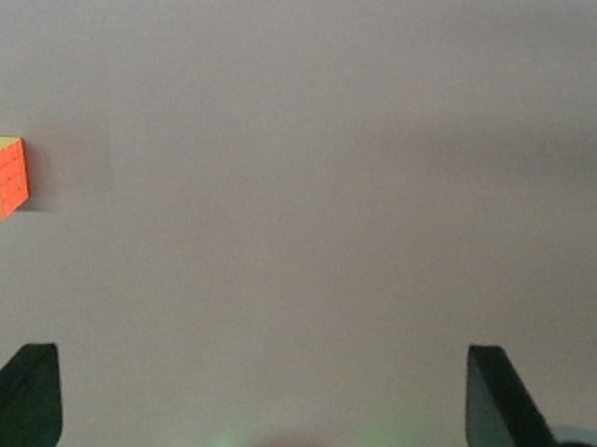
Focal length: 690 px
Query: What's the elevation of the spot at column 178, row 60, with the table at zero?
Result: 0.0 centimeters
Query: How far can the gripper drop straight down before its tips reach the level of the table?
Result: 43.6 centimeters
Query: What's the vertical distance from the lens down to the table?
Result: 57.3 centimeters
